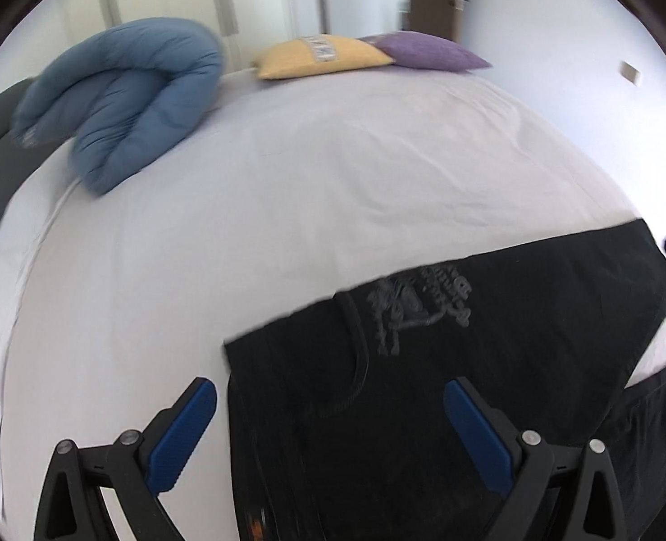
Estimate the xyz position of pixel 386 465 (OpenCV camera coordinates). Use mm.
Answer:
(38, 135, 157)

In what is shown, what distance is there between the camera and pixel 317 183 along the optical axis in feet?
1.145

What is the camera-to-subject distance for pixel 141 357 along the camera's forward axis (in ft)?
0.725

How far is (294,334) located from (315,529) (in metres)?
0.156

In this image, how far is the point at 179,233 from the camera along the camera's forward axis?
0.320m

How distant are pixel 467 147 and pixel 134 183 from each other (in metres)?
0.624

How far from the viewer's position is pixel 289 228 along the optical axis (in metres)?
0.303

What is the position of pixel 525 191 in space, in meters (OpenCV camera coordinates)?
(0.287, -0.125, 0.332)

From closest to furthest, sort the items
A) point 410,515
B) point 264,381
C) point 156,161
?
point 410,515 → point 264,381 → point 156,161

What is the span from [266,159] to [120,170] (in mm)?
354

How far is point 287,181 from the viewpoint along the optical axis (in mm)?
357

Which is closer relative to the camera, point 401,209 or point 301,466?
point 301,466

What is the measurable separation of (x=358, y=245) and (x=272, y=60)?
773 mm

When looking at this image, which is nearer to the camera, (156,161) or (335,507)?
(335,507)

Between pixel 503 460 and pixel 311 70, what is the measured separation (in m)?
0.908

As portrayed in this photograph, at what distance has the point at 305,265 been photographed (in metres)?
0.271

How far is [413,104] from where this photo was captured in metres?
0.514

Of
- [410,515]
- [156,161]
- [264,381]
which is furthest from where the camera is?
[156,161]

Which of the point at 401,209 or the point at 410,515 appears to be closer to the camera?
the point at 410,515

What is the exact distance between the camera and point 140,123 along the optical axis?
426 millimetres

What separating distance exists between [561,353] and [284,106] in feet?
2.150

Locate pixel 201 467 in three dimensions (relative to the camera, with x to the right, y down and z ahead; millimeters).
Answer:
(-106, 154, 162)

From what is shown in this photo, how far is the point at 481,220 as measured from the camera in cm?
29.8
